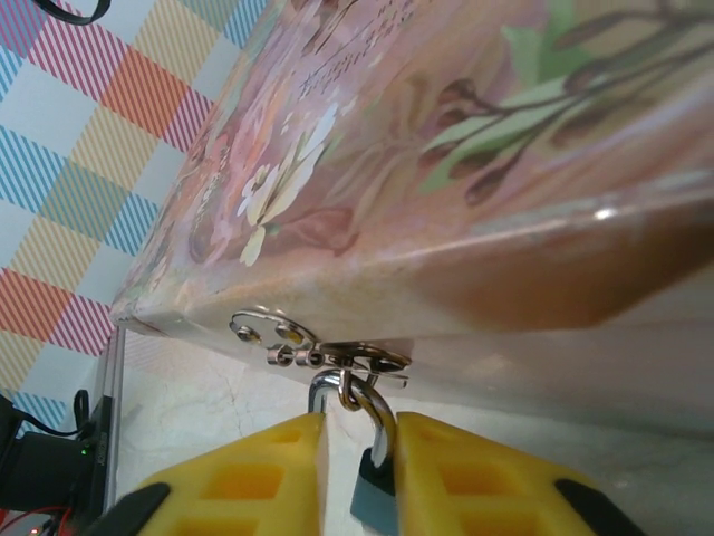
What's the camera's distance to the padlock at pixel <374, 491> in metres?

0.092 m

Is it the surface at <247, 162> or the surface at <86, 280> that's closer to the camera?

The surface at <247, 162>

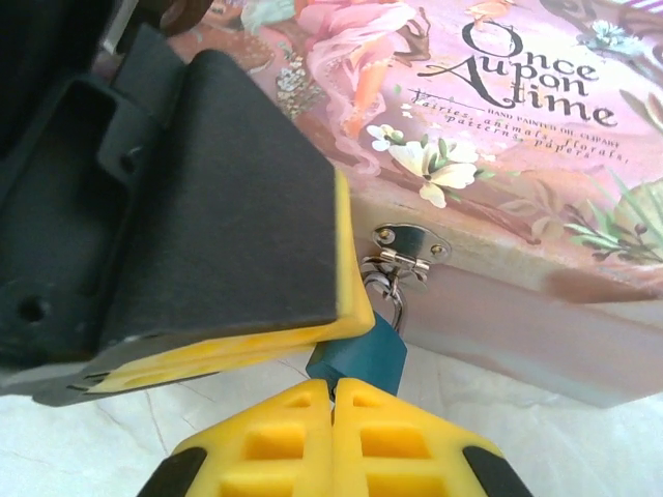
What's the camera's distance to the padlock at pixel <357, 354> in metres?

0.095 m

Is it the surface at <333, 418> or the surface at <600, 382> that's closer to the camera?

The surface at <333, 418>

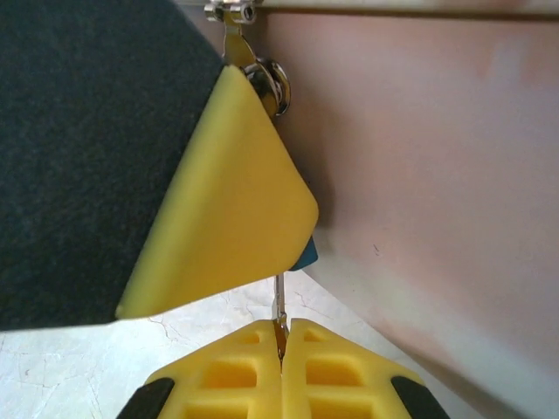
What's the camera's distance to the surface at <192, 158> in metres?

0.042 m

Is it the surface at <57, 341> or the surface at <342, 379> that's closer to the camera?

The surface at <342, 379>

